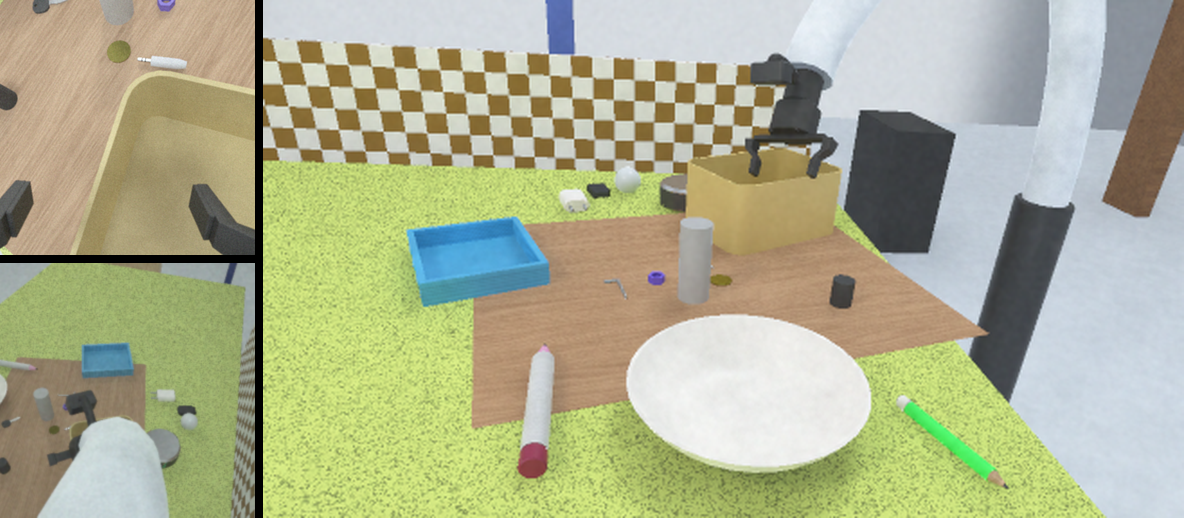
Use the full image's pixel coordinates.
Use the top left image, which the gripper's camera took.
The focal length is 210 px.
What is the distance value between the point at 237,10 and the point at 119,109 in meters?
0.18

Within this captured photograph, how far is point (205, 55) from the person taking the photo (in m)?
0.21

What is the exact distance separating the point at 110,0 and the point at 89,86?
0.08 meters

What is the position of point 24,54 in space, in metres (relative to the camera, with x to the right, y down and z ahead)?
(-0.119, -0.083, 0.234)

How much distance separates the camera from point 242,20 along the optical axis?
8.21 inches

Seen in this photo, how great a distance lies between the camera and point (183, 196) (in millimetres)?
179

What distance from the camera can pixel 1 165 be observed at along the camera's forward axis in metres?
0.21

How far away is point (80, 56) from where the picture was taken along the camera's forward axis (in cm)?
22.4

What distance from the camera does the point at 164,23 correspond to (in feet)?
0.72

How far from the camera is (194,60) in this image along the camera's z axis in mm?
206

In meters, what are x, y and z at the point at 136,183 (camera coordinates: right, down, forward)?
(0.008, 0.049, 0.186)

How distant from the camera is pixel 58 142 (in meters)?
0.21
